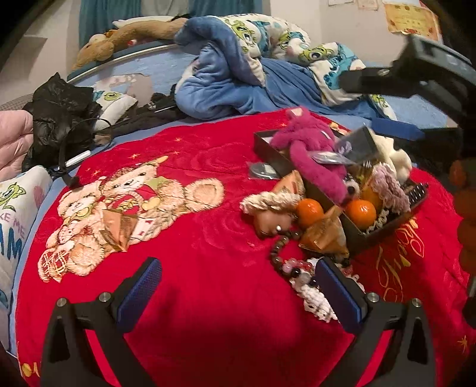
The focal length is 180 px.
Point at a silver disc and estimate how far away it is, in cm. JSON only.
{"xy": [261, 171], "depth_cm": 31.2}
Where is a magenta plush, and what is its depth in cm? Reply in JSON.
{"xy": [312, 154], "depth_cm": 23.6}
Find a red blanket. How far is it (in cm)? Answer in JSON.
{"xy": [208, 238], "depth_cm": 20.2}
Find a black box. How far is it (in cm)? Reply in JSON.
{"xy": [354, 235], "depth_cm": 15.5}
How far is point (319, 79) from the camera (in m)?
0.694
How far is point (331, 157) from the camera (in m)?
0.223
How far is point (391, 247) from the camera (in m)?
0.160
